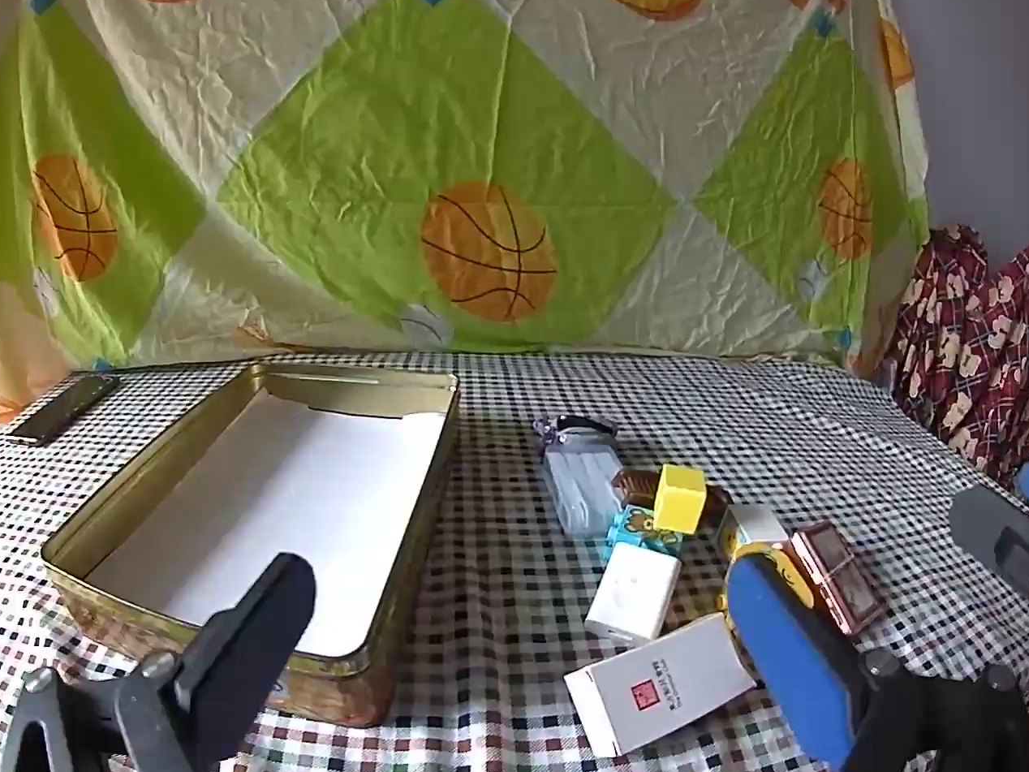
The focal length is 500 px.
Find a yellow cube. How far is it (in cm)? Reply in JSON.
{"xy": [679, 499], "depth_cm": 26.2}
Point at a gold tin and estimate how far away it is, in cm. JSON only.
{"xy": [350, 690], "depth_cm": 16.2}
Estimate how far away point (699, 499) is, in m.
0.26
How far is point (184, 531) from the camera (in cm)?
25.7
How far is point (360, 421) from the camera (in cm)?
41.8
